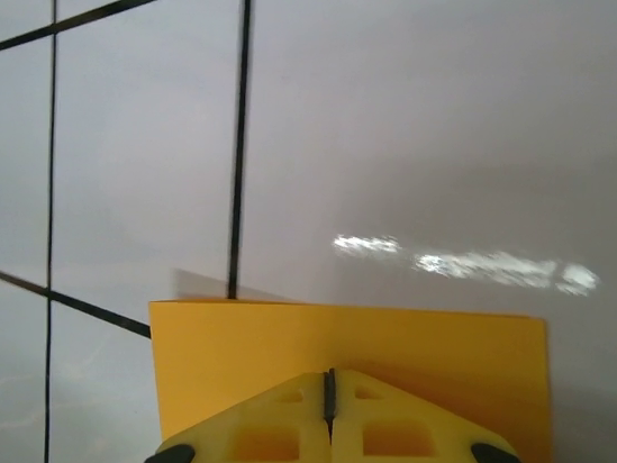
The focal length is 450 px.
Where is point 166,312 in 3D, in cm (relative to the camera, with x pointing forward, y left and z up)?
(12.5, 4.0, -2.3)

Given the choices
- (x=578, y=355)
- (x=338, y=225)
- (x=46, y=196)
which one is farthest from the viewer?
(x=46, y=196)

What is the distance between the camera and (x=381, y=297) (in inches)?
3.51

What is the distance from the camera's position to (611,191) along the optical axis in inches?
2.58

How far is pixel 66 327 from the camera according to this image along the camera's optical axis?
0.546 feet

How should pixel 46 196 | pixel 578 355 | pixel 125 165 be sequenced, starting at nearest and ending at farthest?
pixel 578 355, pixel 125 165, pixel 46 196

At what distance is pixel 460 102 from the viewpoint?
79 millimetres

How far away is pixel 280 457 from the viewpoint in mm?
72

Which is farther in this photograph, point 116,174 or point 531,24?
point 116,174

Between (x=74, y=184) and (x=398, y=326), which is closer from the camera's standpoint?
(x=398, y=326)

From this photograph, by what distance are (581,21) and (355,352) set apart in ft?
0.234

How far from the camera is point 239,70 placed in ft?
0.362

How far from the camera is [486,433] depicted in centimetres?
6.4

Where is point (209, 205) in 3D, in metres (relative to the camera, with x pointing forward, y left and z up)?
(0.118, 0.026, 0.007)

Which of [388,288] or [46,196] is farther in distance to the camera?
[46,196]

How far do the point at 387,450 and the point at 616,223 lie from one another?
0.050 m

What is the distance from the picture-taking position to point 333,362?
0.316 ft

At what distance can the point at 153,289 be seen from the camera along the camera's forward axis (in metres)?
0.134

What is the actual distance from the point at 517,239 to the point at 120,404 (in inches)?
5.24

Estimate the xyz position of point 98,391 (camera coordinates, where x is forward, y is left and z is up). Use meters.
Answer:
(0.155, 0.073, -0.056)

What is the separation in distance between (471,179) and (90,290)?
5.26 inches

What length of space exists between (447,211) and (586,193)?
0.073ft

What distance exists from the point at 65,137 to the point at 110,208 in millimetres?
39
